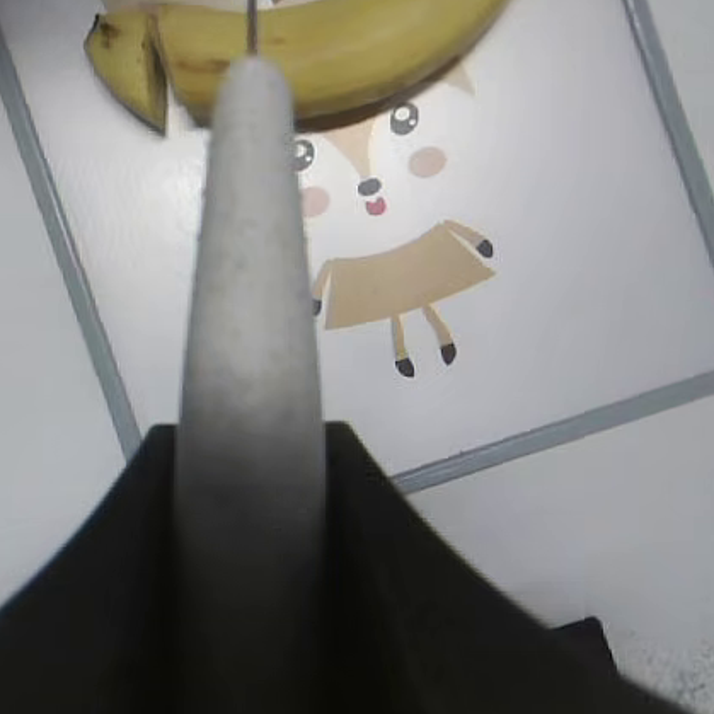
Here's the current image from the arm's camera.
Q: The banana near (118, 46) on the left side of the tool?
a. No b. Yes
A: b
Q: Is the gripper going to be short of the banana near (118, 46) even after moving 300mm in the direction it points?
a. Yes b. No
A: b
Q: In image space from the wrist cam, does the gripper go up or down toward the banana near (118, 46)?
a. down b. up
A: b
